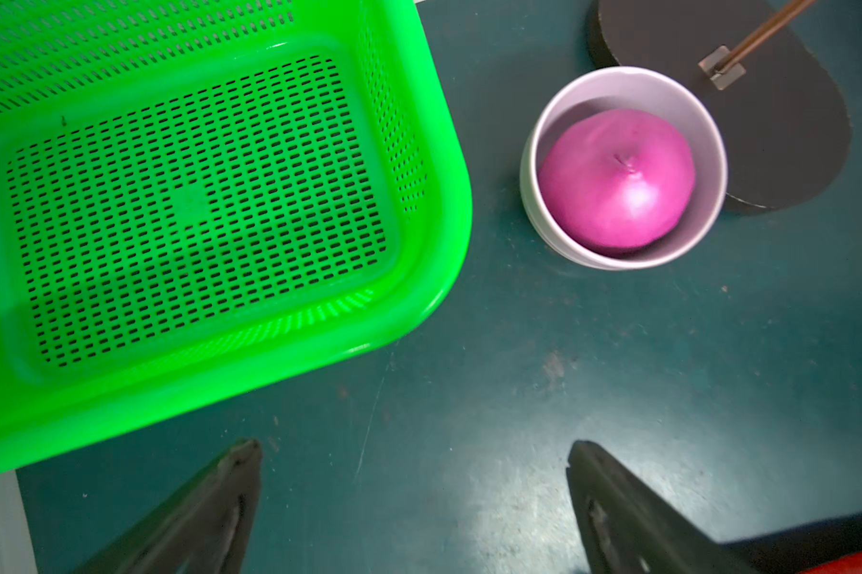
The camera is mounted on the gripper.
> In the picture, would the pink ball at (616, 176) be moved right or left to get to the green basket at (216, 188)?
Left.
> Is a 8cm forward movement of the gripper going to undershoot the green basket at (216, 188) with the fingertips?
Yes.
